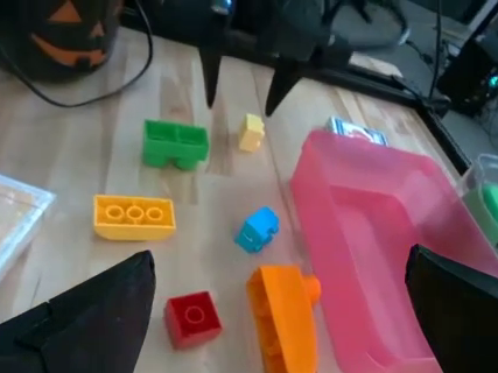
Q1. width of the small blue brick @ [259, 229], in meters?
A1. 0.028 meters.

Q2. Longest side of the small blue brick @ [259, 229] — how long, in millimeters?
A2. 42 millimeters.

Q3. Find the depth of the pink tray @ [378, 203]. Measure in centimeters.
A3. 48.1 centimeters.

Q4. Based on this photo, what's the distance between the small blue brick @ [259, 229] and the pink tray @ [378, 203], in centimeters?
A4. 21.1 centimeters.

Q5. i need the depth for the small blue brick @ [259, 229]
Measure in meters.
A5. 0.338 meters.

